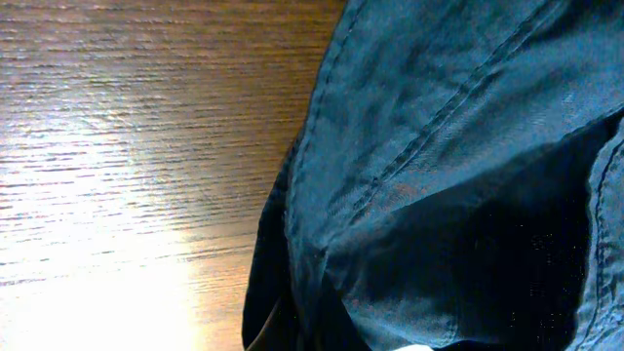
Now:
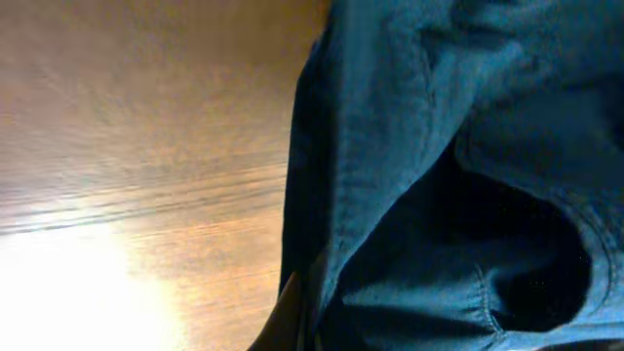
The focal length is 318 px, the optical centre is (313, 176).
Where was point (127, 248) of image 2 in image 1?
[145, 297]
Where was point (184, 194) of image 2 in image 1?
[238, 236]
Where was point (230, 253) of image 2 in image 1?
hidden
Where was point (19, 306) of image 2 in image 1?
out of view
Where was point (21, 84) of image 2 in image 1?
out of view
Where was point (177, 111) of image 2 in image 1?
[240, 111]
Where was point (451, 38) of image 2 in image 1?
out of view
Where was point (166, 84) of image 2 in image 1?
[220, 54]
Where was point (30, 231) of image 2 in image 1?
out of view
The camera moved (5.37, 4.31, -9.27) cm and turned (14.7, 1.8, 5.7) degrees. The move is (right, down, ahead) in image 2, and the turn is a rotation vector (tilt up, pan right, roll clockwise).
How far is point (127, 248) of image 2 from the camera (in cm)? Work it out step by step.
In image 1: (145, 297)
Lens distortion: small
Corrected for the turn = (145, 297) rotated by (-14.7, -1.8, -5.7) degrees = (124, 428)
Disparity in y = 428 − 248 = 180 px
Pixels from centre = 428 − 176 = 252 px
Depth = (focal length × move down − pixels from centre × move ahead) ÷ disparity = (318 × 4.31 − 252 × (-9.27)) ÷ 180 = (1370.58 − (-2336.04)) ÷ 180 = 3706.62 ÷ 180 = 20.6 cm
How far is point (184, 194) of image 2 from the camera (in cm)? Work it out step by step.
In image 1: (238, 236)
Lens distortion: small
Corrected for the turn = (238, 236) rotated by (-14.7, -1.8, -5.7) degrees = (231, 336)
Disparity in y = 336 − 194 = 142 px
Pixels from centre = 336 − 176 = 160 px
Depth = (focal length × move down − pixels from centre × move ahead) ÷ disparity = (318 × 4.31 − 160 × (-9.27)) ÷ 142 = (1370.58 − (-1483.2)) ÷ 142 = 2853.78 ÷ 142 = 20.1 cm
